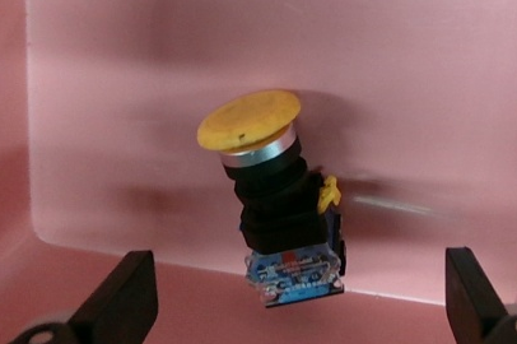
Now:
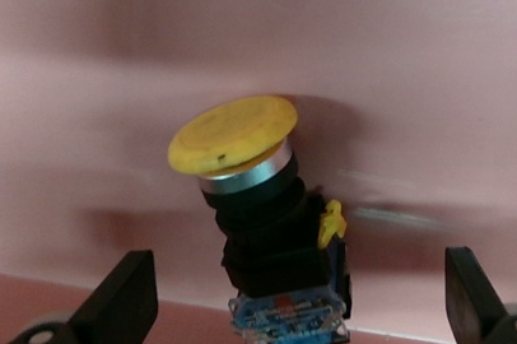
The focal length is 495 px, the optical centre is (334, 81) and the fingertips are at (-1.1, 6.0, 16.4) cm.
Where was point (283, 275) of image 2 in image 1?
[290, 234]
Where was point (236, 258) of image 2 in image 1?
[251, 221]
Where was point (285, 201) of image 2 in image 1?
[291, 174]
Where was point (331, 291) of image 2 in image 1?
[328, 248]
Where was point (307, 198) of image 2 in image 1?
[309, 175]
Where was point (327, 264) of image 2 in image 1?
[325, 226]
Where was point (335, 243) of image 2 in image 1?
[332, 213]
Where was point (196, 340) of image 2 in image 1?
[217, 298]
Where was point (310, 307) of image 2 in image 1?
[311, 262]
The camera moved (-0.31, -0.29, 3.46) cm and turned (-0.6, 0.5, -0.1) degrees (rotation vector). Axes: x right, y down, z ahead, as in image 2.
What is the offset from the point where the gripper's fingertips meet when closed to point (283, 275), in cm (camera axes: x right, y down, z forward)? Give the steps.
In image 1: (290, 234)
Lens distortion: small
Corrected for the turn = (290, 234) rotated by (0.6, -0.5, 0.1) degrees = (286, 228)
Parallax in y = 228 - 275 = -47 px
Pixels from centre = 228 - 81 = 147 px
Depth = (focal length * move down - pixels from centre * move ahead) / parallax = (495 * (-0.29) - 147 * 3.46) / (-47) = (-143.55 - 508.62) / (-47) = -652.17 / (-47) = 13.9 cm
Right of the camera = (x - centre x) * depth / focal length = (283 - 334) * 13.9 / 495 = -1.4 cm
Down from the camera = (y - centre y) * depth / focal length = (275 - 81) * 13.9 / 495 = 5.4 cm
From the fingertips = (right, down, depth) - fingertips = (-1.4, 5.4, 13.9) - (-1.1, 6.0, 16.4) = (-0.3, -0.6, -2.5) cm
Between the fingers? yes
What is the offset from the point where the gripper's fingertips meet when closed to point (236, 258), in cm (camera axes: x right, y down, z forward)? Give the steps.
In image 1: (251, 221)
Lens distortion: small
Corrected for the turn = (251, 221) rotated by (0.6, -0.5, 0.1) degrees = (247, 215)
Parallax in y = 215 - 258 = -43 px
Pixels from centre = 215 - 81 = 134 px
Depth = (focal length * move down - pixels from centre * move ahead) / parallax = (495 * (-0.29) - 134 * 3.46) / (-43) = (-143.55 - 463.64) / (-43) = -607.19 / (-43) = 14.1 cm
Right of the camera = (x - centre x) * depth / focal length = (236 - 334) * 14.1 / 495 = -2.8 cm
Down from the camera = (y - centre y) * depth / focal length = (258 - 81) * 14.1 / 495 = 5.0 cm
From the fingertips = (right, down, depth) - fingertips = (-2.8, 5.0, 14.1) - (-1.1, 6.0, 16.4) = (-1.7, -1.0, -2.3) cm
Between the fingers? maybe
